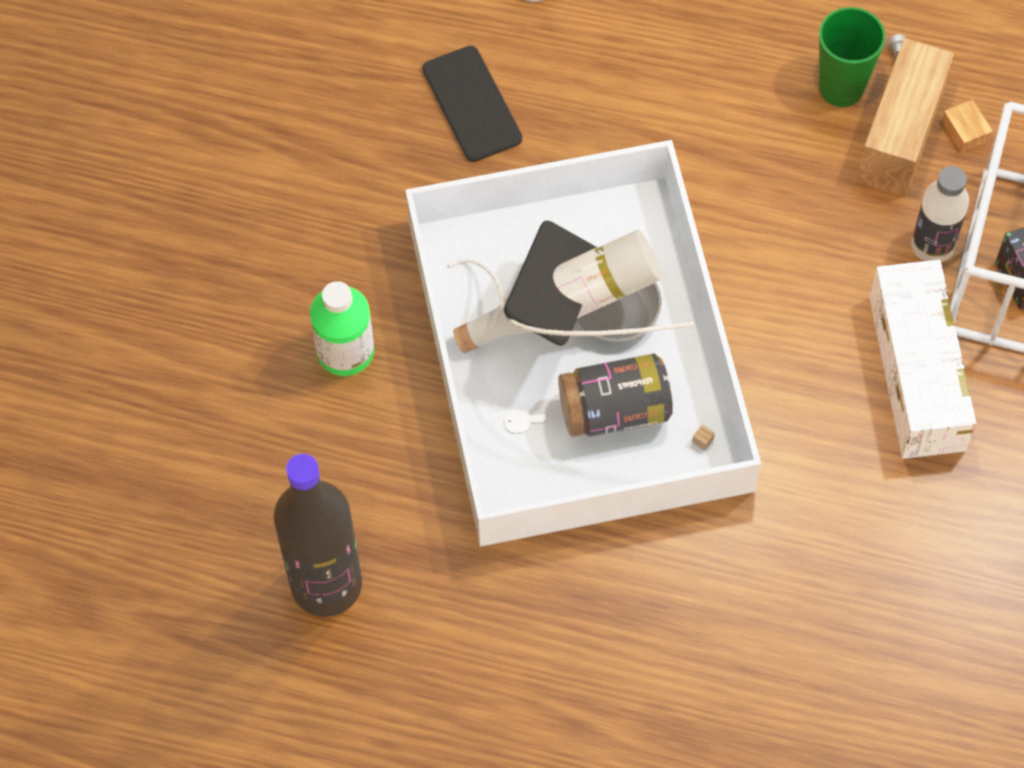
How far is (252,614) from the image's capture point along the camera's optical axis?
8.673ft

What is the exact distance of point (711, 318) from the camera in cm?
273.2

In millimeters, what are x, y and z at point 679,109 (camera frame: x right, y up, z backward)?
(193, 316, -2905)

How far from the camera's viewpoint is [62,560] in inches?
105.19

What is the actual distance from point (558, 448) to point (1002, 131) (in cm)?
58.7

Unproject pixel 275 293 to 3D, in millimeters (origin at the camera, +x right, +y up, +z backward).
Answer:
(-263, 101, -2807)

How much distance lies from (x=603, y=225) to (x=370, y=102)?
31.3cm

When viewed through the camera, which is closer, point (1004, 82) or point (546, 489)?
point (546, 489)

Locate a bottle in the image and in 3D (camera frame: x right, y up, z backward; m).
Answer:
(941,216), at (0.463, 0.181, -2.724)

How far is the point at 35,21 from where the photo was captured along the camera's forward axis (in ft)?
9.729

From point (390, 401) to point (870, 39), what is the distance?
2.242 ft

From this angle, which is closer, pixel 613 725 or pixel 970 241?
pixel 613 725

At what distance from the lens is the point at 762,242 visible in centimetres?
282.9

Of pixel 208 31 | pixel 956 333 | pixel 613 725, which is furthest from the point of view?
pixel 208 31

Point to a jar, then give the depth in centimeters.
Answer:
(616, 396), 266.7 centimeters

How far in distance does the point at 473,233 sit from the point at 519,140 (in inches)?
5.08

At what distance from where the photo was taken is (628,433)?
8.944 feet

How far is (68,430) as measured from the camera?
2737 millimetres

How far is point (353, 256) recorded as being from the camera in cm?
282.6
